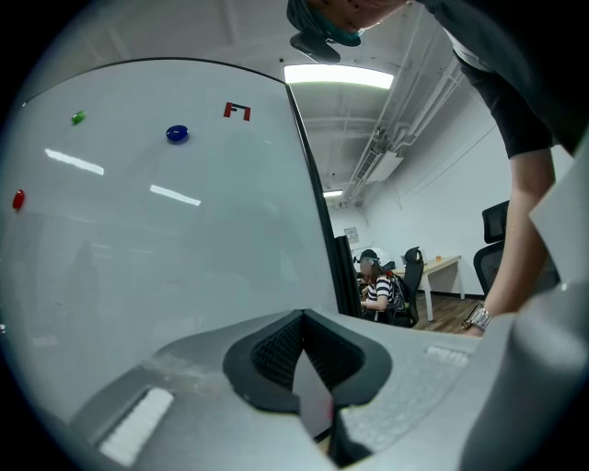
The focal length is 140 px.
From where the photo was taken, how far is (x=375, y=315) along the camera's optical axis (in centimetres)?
122.8

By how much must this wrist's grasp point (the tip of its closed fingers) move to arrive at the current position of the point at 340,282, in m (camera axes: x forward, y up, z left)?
(0.084, -0.010, -0.054)

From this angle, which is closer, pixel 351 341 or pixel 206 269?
pixel 351 341

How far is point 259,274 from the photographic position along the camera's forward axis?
14.3cm

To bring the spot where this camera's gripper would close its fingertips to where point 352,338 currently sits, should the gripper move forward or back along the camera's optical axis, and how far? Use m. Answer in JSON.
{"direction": "back", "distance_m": 0.043}

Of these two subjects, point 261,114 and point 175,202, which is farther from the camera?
point 261,114

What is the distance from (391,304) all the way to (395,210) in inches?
110.20

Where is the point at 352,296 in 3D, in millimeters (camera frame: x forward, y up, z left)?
(191, -85, -79)

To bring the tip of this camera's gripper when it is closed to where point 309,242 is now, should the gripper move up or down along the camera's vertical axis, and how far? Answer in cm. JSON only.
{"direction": "up", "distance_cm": 5.0}

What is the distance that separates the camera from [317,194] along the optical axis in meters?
0.218

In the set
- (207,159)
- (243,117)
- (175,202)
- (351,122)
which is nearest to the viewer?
(175,202)

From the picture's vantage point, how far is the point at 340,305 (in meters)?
0.186

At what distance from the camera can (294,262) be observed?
6.67 inches

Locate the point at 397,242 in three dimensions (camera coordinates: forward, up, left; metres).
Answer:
(3.124, -0.071, -2.500)

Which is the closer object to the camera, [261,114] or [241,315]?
[241,315]

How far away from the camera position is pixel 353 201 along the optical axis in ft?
14.325

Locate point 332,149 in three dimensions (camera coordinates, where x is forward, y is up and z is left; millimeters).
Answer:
(2570, 1882, -708)

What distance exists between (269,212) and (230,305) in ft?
0.371

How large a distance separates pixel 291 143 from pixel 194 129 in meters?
0.161

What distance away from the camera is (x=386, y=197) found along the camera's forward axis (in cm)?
327.0

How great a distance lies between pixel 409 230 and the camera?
266.8 cm

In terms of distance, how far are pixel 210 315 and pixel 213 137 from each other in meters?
0.217

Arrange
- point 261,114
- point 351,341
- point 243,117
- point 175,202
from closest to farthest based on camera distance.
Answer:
point 351,341, point 175,202, point 243,117, point 261,114

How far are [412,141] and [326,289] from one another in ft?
9.651

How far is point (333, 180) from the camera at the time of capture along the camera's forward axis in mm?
3669

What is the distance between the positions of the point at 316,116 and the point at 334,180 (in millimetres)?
1930

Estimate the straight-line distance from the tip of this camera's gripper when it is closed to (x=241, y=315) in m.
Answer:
0.069
